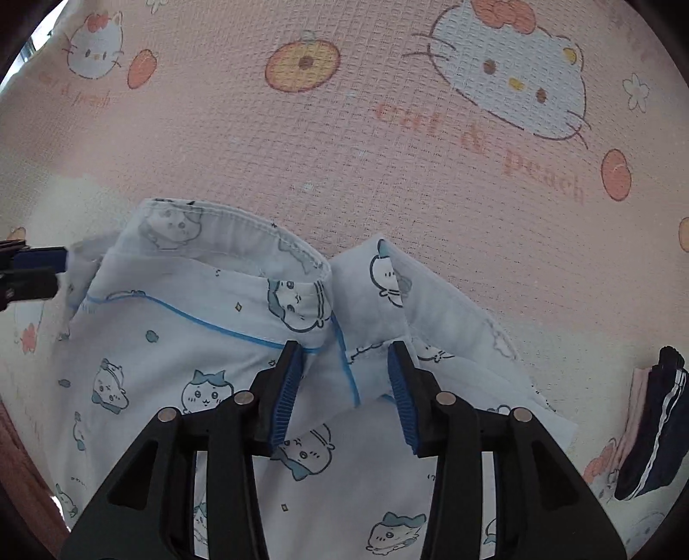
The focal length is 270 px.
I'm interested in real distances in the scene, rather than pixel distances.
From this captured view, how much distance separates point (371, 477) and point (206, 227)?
151 millimetres

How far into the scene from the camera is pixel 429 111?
0.166 meters

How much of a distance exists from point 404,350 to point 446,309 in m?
0.034

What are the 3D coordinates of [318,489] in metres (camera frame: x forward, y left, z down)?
(0.101, 0.013, 0.101)

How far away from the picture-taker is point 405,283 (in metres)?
0.125

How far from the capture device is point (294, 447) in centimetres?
10.8

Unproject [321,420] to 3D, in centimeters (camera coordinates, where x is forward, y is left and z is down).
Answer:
(11.2, 1.1, 6.4)

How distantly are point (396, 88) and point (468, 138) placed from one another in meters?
0.068

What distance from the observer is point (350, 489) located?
0.331ft

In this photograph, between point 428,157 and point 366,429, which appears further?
point 428,157

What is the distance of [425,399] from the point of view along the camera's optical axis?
0.079m

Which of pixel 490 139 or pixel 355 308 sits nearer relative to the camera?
pixel 355 308

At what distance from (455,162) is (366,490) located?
20.7 cm

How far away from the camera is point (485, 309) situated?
0.421 ft

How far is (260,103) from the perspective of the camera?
170 mm

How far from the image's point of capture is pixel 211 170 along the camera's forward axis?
0.157 metres

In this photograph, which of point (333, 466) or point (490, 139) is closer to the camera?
point (333, 466)

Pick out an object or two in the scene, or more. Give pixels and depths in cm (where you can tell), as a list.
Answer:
- pink Hello Kitty bed cover [387, 141]
- white garment [181, 353]: 11.5 cm
